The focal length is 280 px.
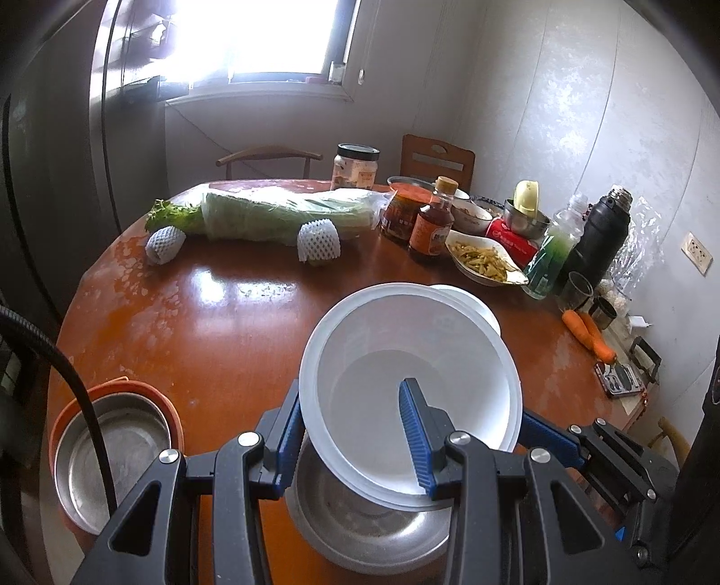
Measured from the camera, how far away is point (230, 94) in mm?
860

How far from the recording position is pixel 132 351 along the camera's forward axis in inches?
9.37

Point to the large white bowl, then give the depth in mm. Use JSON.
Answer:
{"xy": [405, 369], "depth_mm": 165}

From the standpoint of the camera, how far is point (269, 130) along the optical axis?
3.467 ft

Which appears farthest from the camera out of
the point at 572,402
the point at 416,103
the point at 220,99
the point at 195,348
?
the point at 416,103

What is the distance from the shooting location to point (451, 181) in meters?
0.386

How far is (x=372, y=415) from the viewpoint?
0.146 meters

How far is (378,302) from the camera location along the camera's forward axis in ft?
0.461

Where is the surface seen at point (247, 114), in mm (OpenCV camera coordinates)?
(-515, -928, 963)

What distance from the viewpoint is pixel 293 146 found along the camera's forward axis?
1153 millimetres

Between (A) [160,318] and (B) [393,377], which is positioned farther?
(A) [160,318]

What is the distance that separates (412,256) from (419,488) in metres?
0.422

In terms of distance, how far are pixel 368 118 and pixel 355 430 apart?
1.452 m

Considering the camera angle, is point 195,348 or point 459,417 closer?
point 459,417

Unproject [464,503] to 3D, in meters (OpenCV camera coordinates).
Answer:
(0.026, 0.047, 0.052)

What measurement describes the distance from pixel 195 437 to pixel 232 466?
187 mm

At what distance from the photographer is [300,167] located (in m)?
1.202

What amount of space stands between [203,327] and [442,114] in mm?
1576
